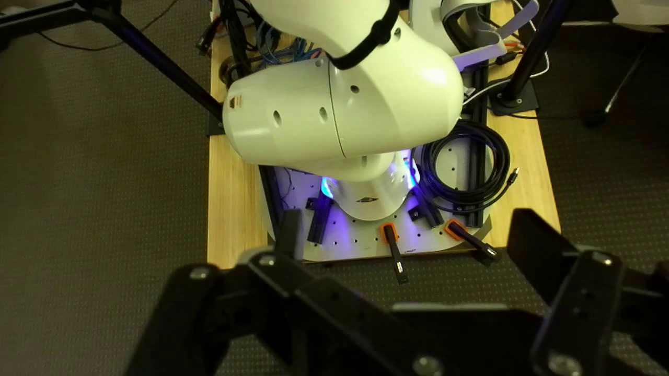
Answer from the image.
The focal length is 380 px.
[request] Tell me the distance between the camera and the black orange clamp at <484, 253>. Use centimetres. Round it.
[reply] About 68 cm.
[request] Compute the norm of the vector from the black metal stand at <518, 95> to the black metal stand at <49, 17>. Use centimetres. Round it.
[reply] About 78 cm.
